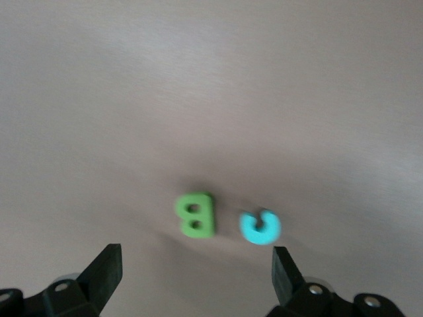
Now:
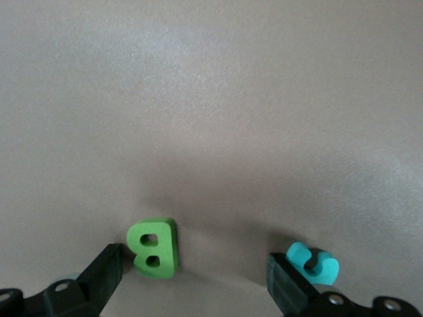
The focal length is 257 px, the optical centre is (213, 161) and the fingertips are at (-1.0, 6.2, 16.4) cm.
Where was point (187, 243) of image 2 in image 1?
[223, 212]
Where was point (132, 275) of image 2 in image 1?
[179, 234]
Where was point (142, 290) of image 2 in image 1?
[186, 248]
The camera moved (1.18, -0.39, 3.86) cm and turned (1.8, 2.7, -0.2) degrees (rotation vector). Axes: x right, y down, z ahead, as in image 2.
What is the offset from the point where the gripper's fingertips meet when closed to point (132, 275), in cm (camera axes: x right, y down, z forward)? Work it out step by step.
In image 1: (179, 234)
Lens distortion: small
With the camera's turn undone = (179, 234) rotated by (-1.8, -2.7, 0.2) degrees = (166, 243)
Parallax in x = 166 - 132 = 34 px
Pixels from centre = 166 - 213 = -47 px
Depth = (focal length * move right - pixels from centre * move ahead) / parallax = (257 * 1.18 - (-47) * 3.86) / 34 = (303.26 - (-181.42)) / 34 = 484.68 / 34 = 14.3 cm
Right of the camera = (x - centre x) * depth / focal length = (132 - 213) * 14.3 / 257 = -4.5 cm
Down from the camera = (y - centre y) * depth / focal length = (275 - 161) * 14.3 / 257 = 6.3 cm
From the fingertips = (right, down, depth) - fingertips = (-4.5, 6.3, 14.3) - (-1.0, 6.2, 16.4) = (-3.5, 0.1, -2.1) cm
Between the fingers? maybe
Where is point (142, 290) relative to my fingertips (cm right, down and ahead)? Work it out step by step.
In image 1: (186, 248)
Lens distortion: small
With the camera's turn undone = (186, 248) rotated by (-1.8, -2.7, 0.2) degrees = (173, 258)
Parallax in y = 258 - 290 = -32 px
Pixels from centre = 258 - 161 = 97 px
Depth = (focal length * move down - pixels from centre * move ahead) / parallax = (257 * (-0.39) - 97 * 3.86) / (-32) = (-100.23 - 374.42) / (-32) = -474.65 / (-32) = 14.8 cm
Right of the camera = (x - centre x) * depth / focal length = (142 - 213) * 14.8 / 257 = -4.1 cm
Down from the camera = (y - centre y) * depth / focal length = (290 - 161) * 14.8 / 257 = 7.4 cm
From the fingertips = (right, down, depth) - fingertips = (-4.1, 7.4, 14.8) - (-1.0, 6.2, 16.4) = (-3.1, 1.2, -1.6) cm
Between the fingers? maybe
